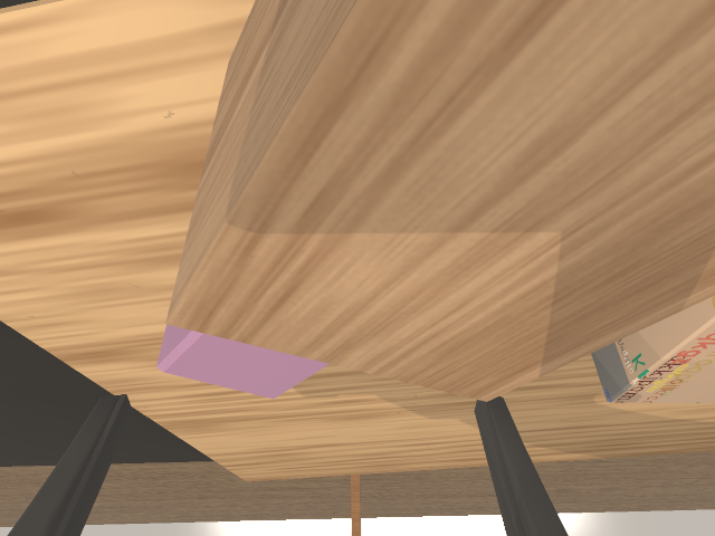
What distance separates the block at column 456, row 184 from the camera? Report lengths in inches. 1.6 inches from the camera.
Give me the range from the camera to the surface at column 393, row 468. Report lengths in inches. The surface at column 393, row 468 sits about 12.8 inches away.
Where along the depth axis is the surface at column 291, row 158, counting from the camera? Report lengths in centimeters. The depth is 3.9 centimeters.
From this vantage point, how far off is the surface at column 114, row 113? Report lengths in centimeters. 10.0 centimeters.
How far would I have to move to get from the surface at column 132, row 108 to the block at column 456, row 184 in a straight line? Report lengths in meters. Approximately 0.083 meters.
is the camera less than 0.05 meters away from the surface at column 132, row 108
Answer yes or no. No
